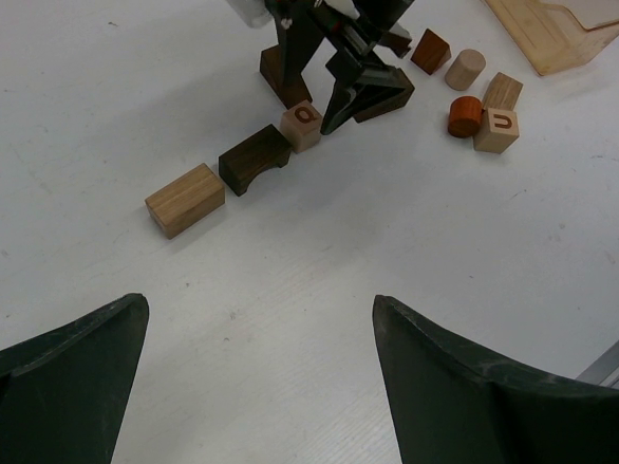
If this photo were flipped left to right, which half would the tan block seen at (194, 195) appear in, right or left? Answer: right
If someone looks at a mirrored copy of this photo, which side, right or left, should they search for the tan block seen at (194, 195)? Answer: right
